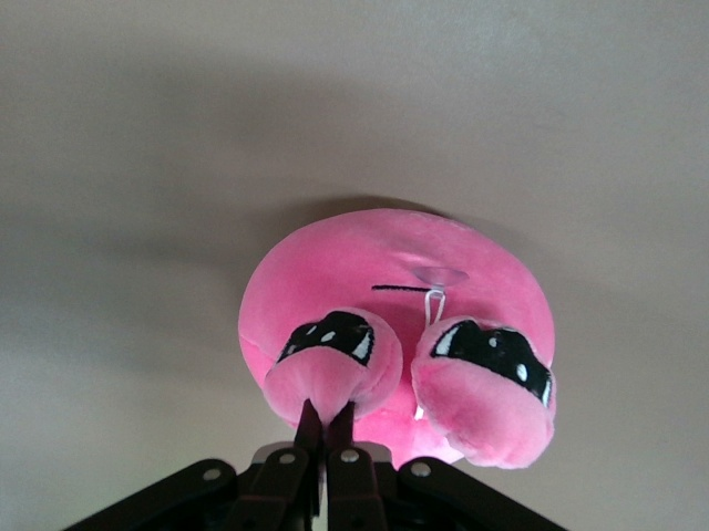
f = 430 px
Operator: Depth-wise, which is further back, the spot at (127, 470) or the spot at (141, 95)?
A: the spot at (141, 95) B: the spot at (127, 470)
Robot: B
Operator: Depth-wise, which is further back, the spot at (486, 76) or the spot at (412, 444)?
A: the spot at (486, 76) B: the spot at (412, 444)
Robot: A
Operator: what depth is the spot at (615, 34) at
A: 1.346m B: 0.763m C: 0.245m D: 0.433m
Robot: C
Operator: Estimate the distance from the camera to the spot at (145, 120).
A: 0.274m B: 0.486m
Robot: A
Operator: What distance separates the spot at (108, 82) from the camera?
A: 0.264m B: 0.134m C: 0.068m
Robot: A
